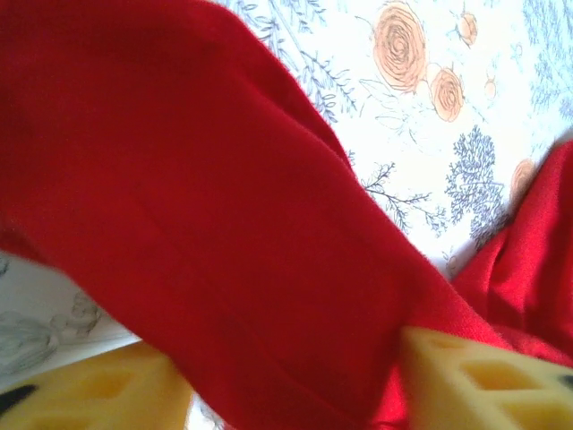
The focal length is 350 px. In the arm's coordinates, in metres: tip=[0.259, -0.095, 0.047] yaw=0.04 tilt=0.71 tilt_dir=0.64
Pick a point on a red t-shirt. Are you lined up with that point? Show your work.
Red t-shirt: pixel (206, 206)
Where the gripper would land, going straight down: (296, 343)
Error right in the image ≈ -0.019 m
Error up in the image ≈ 0.038 m
Image right, in the arm's axes = (cos(yaw), sin(yaw)) = (cos(0.04), sin(0.04)) = (0.999, 0.040)
Image up, in the arm's axes = (-sin(yaw), cos(yaw)) = (-0.040, 0.999)
Move = error right * image right + error up * image up = -0.019 * (0.999, 0.040) + 0.038 * (-0.040, 0.999) = (-0.021, 0.037) m
New position = tip + move = (0.259, -0.095) + (-0.021, 0.037) = (0.238, -0.058) m
Length of the move = sqrt((-0.021)^2 + 0.037^2) = 0.043 m
Lined up (within 0.02 m)? 0.043 >= 0.02, so no
